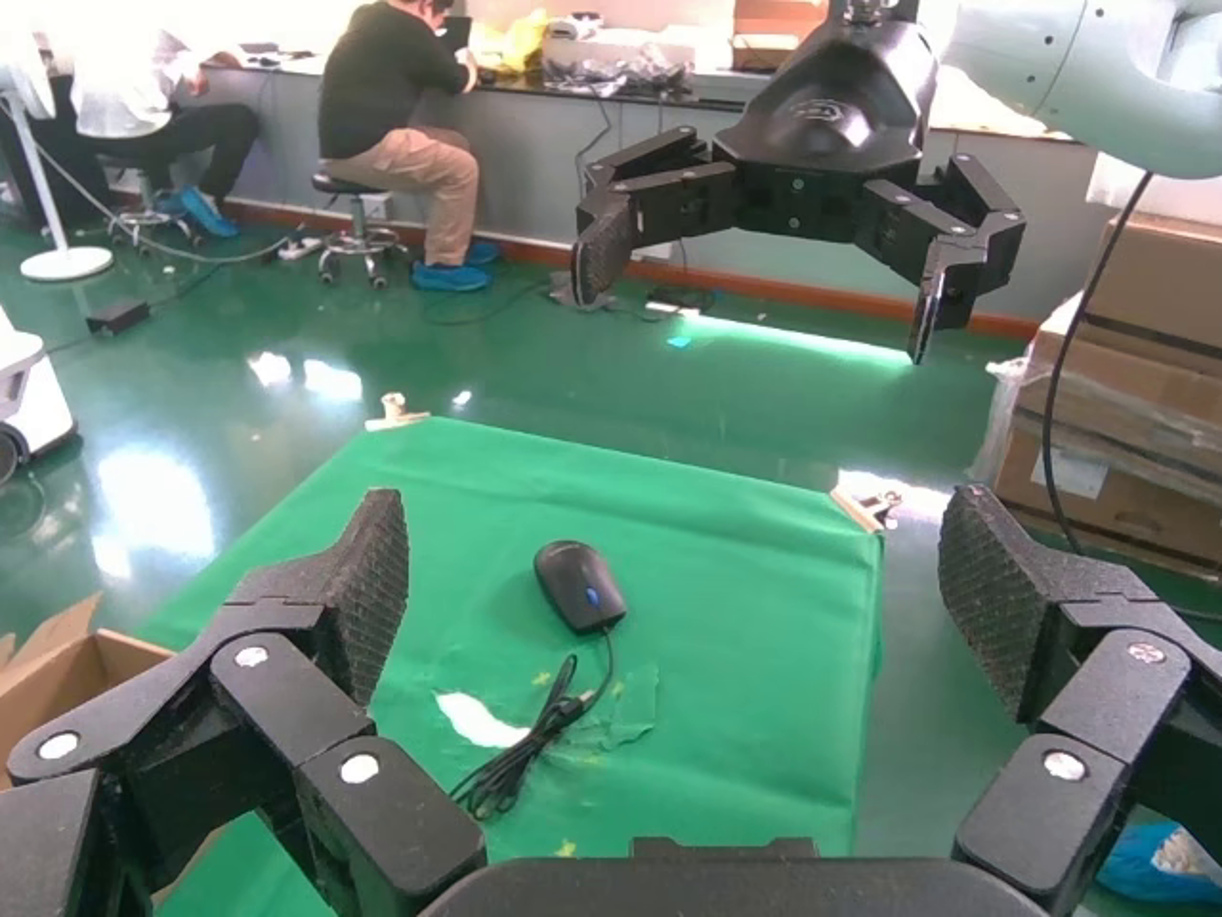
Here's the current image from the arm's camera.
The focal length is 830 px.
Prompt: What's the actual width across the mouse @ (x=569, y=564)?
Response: 5.9 centimeters wide.

